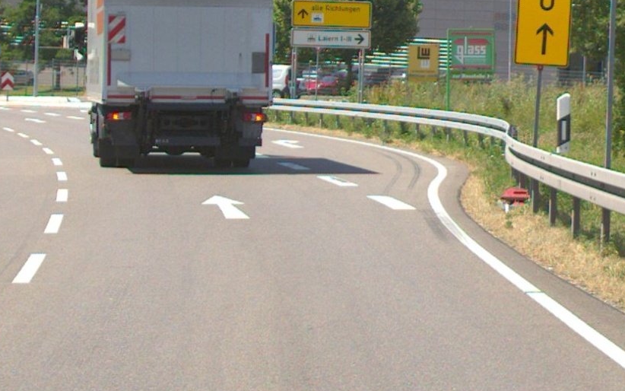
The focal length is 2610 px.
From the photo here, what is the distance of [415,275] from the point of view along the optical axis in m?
19.4

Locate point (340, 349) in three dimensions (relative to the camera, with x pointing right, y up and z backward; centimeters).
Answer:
(15, -84, -1427)

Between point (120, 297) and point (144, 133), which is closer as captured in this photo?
point (120, 297)

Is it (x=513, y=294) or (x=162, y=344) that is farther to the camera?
(x=513, y=294)

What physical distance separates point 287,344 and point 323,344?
0.80ft

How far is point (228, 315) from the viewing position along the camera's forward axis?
639 inches

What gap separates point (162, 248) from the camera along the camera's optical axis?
22.4 m

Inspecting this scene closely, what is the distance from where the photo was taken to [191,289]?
18160mm

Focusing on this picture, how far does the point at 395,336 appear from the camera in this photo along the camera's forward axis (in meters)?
15.0

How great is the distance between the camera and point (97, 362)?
13.8 metres

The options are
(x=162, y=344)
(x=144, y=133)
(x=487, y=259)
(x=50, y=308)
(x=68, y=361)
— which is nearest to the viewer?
(x=68, y=361)

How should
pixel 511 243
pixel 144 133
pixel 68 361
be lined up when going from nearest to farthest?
pixel 68 361 → pixel 511 243 → pixel 144 133

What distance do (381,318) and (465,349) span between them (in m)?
1.71

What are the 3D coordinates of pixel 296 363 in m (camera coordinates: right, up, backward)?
(-0.09, -0.87, -13.67)

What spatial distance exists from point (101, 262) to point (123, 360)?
6.72 meters

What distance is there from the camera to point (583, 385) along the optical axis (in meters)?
12.7

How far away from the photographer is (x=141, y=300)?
57.0ft

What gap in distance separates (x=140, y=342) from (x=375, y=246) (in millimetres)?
8066

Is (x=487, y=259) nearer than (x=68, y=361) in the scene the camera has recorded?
No

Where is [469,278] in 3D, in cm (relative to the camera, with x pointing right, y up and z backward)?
(114, -60, -1902)

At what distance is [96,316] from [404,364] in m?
3.06

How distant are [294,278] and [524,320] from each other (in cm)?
319

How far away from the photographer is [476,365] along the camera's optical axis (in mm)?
13542
